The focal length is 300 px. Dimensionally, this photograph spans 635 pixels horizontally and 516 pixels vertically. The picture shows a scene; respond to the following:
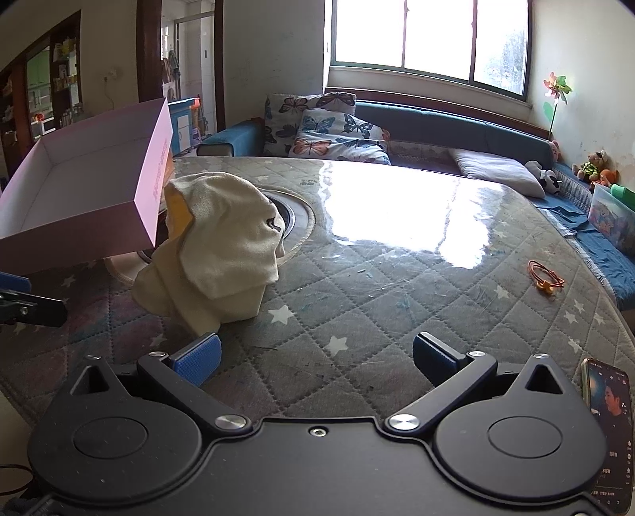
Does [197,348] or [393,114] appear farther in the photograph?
[393,114]

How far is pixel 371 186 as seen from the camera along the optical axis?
0.530m

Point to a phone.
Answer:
[607, 417]

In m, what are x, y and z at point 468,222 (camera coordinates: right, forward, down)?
(0.238, 0.424, -0.067)

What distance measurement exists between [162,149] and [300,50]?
194.5 cm

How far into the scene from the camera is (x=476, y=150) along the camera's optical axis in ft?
6.092

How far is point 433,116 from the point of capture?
1826 mm

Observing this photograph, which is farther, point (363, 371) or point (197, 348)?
point (363, 371)

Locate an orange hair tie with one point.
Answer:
(546,276)

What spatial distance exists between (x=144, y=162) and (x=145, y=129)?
21.8 centimetres

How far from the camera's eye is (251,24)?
1651 mm

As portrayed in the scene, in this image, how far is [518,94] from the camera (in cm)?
215.6

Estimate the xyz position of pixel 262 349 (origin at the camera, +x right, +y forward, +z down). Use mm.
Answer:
(-45, 229, 68)

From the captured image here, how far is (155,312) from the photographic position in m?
0.202

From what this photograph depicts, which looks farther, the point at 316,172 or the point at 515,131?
the point at 515,131

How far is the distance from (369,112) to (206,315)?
6.719 ft

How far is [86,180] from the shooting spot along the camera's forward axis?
40.9cm

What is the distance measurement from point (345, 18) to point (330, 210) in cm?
285.2

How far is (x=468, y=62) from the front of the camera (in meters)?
2.142
